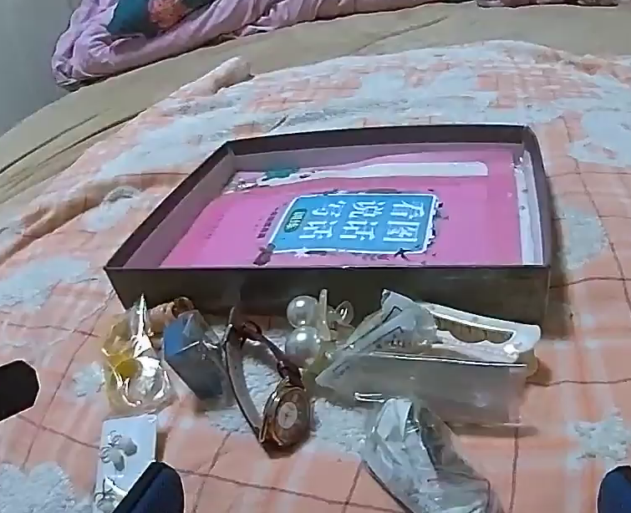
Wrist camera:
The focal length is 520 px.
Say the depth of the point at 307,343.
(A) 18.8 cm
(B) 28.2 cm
(B) 28.2 cm
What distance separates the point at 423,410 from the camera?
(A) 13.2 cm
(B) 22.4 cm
(B) 22.4 cm
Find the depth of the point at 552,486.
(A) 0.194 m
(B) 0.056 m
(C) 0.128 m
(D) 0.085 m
(A) 0.194 m
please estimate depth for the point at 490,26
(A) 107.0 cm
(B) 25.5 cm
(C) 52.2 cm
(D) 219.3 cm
(A) 107.0 cm
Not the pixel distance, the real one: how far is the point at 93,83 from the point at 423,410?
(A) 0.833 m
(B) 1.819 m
(B) 1.819 m
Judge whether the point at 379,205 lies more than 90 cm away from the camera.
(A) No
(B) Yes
(A) No
